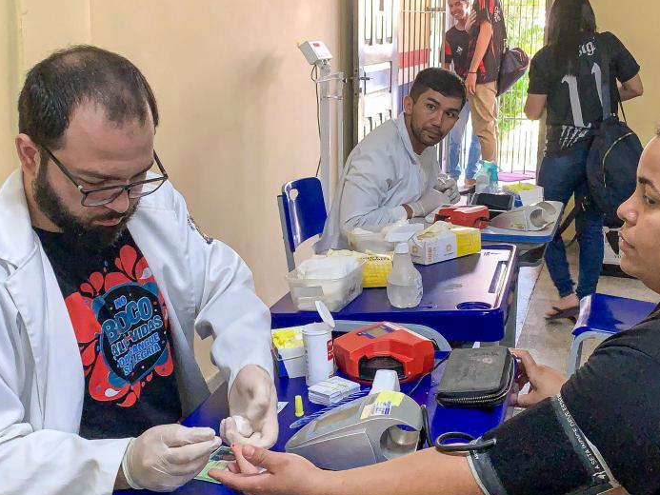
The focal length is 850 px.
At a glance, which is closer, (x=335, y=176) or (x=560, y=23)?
(x=560, y=23)

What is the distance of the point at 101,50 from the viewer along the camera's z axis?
1331 millimetres

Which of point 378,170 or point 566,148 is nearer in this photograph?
point 378,170

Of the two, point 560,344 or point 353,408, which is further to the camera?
point 560,344

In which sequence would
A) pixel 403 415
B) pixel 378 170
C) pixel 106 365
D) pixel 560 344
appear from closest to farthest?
pixel 403 415
pixel 106 365
pixel 378 170
pixel 560 344

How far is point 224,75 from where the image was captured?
129 inches

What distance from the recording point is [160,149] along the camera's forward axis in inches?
110

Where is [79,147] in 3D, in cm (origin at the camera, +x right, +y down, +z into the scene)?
(-37, -15, 126)

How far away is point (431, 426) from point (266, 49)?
2.63 metres

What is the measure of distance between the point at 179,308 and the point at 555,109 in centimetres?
278

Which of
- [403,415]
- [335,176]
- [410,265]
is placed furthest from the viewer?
[335,176]

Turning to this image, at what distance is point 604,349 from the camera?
1024 mm

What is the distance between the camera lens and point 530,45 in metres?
8.10

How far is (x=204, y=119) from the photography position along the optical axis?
3.13 m

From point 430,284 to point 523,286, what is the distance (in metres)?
2.71

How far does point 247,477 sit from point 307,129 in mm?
3265

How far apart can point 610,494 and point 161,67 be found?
2.17m

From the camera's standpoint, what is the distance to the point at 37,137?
1282 millimetres

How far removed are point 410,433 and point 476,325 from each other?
29.7 inches

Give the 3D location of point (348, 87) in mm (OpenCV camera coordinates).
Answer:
(104, -911, 4885)

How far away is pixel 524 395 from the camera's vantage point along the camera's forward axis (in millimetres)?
1589

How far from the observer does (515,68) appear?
19.2 ft

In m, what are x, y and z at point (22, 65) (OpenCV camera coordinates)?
(-0.74, -0.44, 2.07)
